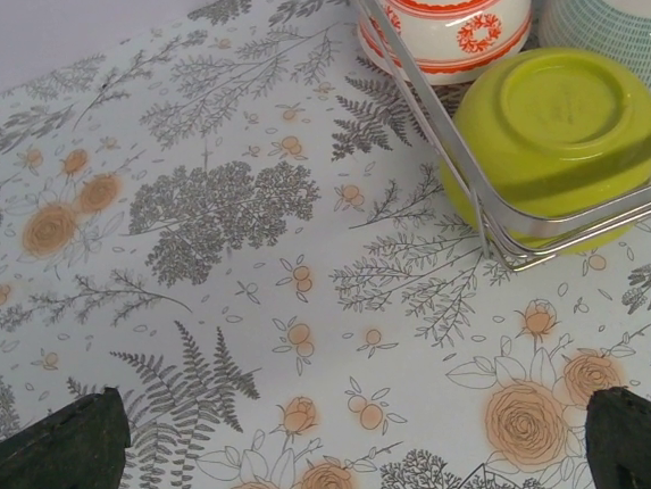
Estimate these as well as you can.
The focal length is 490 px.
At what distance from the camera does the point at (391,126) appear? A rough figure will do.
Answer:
It's about 0.33 m away.
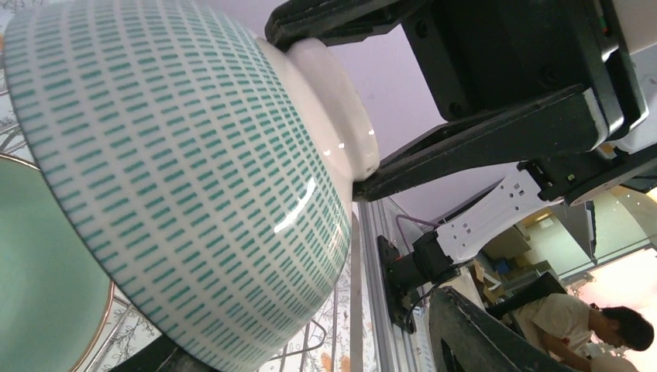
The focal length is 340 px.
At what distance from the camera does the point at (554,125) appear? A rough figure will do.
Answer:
It's about 0.10 m away.
